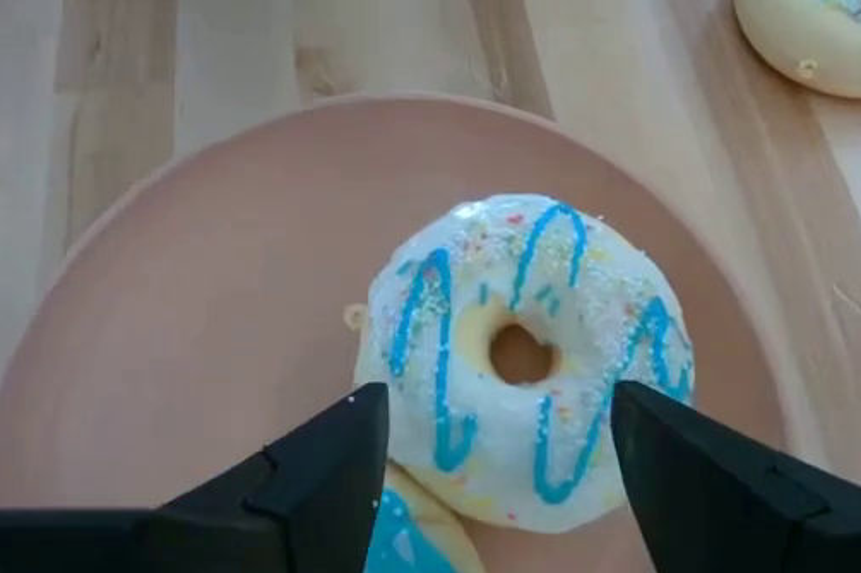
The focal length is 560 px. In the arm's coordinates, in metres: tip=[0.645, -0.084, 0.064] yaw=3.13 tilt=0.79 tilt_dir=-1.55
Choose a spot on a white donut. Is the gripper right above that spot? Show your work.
White donut: pixel (521, 264)
Spot straight below the gripper: (503, 421)
Error right in the picture ≈ 0.005 m
Error up in the picture ≈ 0.035 m
Picture right, in the arm's axes = (cos(yaw), sin(yaw)) = (cos(3.13), sin(3.13)) = (-1.000, 0.012)
Picture up, in the arm's axes = (-sin(yaw), cos(yaw)) = (-0.012, -1.000)
Move = error right × picture right + error up × picture up = 0.005 × (-1.000, 0.012) + 0.035 × (-0.012, -1.000) = (-0.005, -0.035) m
Goal = tip + move = (0.645, -0.084) + (-0.005, -0.035) = (0.640, -0.119) m
Distance to move = √((-0.005)² + (-0.035)²) = 0.035 m
Lined up (within 0.02 m)? 0.035 ≥ 0.02, so no
